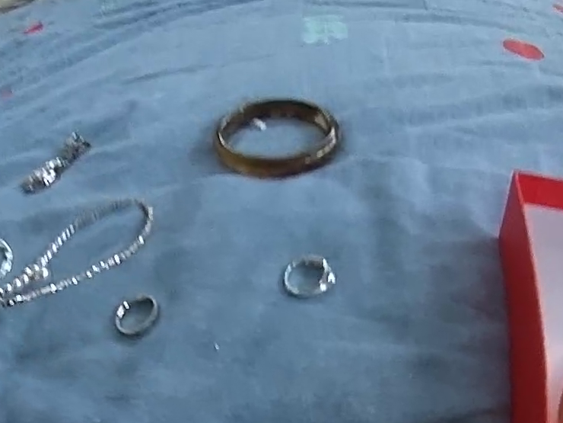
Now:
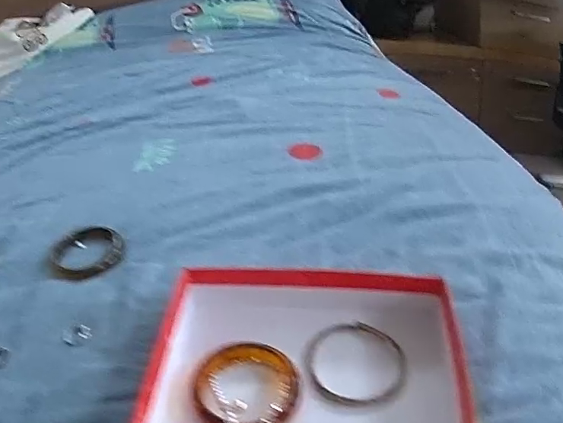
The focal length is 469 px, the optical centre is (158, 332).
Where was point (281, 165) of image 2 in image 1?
[506, 59]
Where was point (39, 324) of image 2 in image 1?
[218, 252]
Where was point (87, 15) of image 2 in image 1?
out of view
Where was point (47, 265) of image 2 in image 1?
[207, 153]
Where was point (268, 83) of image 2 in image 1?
out of view
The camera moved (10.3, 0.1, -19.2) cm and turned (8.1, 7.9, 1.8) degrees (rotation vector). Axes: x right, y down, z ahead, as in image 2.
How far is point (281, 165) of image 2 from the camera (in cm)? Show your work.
In image 1: (506, 59)
Lens distortion: too large to triangulate
Depth by eye ≈ 52.3 cm
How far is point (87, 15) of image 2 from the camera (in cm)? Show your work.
In image 1: out of view, so can't triangulate
Depth by eye ≈ 129.9 cm
